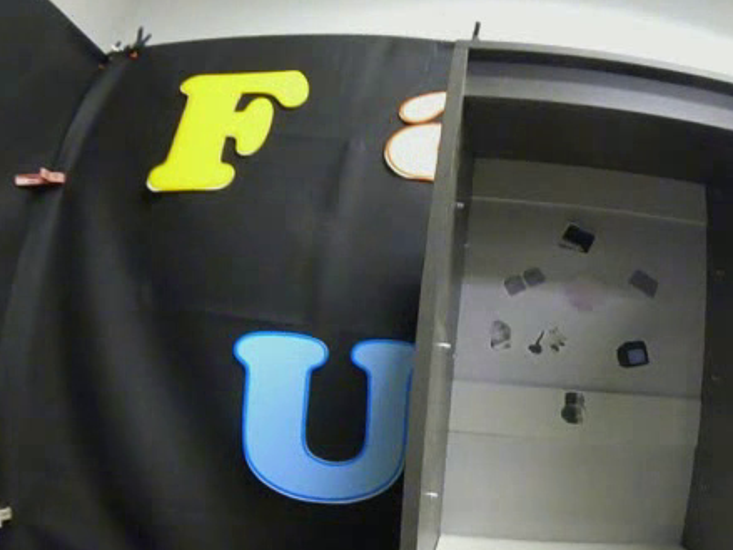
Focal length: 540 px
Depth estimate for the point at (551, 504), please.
It's about 25.2 inches away.
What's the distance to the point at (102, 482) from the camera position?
32.7 inches.
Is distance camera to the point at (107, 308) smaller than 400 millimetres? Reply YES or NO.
NO
